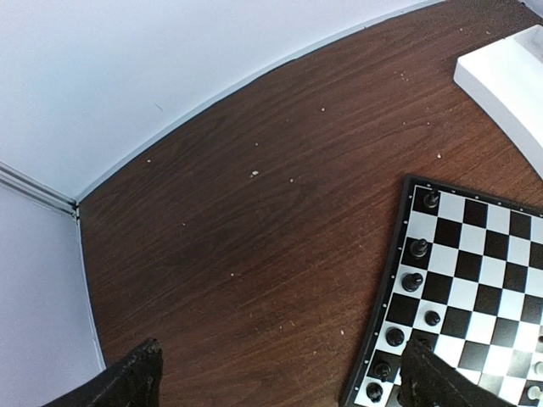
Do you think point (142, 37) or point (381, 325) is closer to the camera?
Weighing point (142, 37) against point (381, 325) for camera distance, the nearer is point (381, 325).
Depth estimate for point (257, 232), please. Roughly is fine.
The distance between the camera and point (257, 232) comes out to 36 cm.
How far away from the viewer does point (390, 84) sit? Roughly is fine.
Looking through the camera, point (390, 84) is about 39 cm away.
